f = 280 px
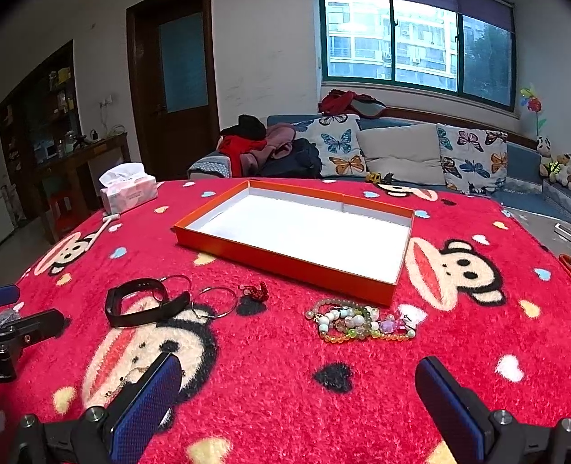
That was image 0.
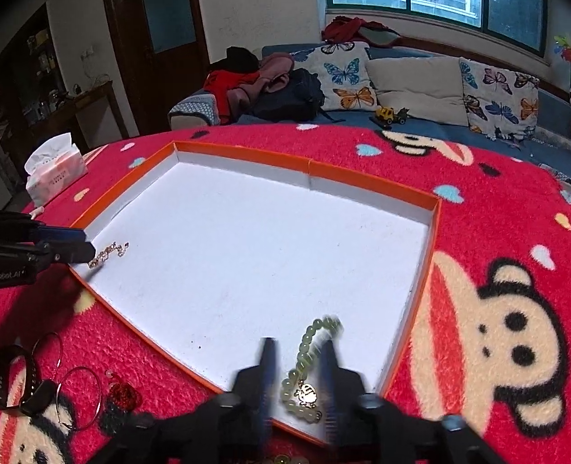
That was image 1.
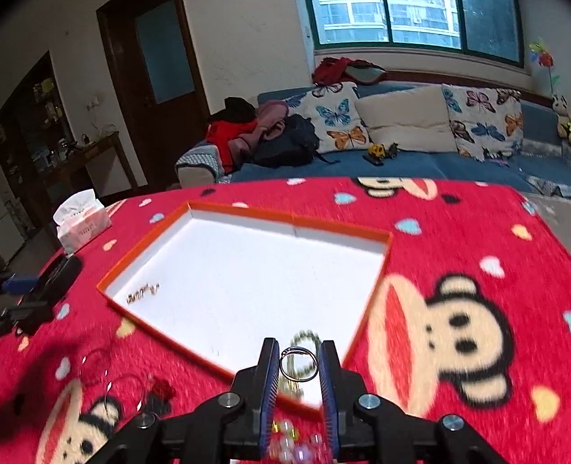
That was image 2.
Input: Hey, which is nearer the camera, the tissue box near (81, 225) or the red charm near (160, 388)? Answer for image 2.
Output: the red charm
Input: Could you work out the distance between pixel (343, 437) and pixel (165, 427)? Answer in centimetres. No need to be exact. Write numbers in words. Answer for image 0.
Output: thirteen centimetres
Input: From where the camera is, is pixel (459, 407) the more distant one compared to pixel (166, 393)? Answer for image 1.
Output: no
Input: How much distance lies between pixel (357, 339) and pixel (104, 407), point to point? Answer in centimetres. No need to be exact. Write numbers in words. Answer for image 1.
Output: seventeen centimetres
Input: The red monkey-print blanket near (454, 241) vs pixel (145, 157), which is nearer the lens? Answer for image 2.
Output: the red monkey-print blanket near (454, 241)
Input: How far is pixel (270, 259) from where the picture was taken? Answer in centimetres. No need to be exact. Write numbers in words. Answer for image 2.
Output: thirty-two centimetres
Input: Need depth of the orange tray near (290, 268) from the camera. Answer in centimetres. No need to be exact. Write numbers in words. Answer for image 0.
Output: thirty centimetres
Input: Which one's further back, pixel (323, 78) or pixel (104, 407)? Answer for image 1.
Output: pixel (323, 78)
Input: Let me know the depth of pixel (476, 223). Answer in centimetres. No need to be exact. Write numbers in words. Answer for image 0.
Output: forty-one centimetres
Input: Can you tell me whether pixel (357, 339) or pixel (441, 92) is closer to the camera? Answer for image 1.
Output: pixel (357, 339)
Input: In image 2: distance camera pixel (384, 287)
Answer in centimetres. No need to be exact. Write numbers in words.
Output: twenty-six centimetres
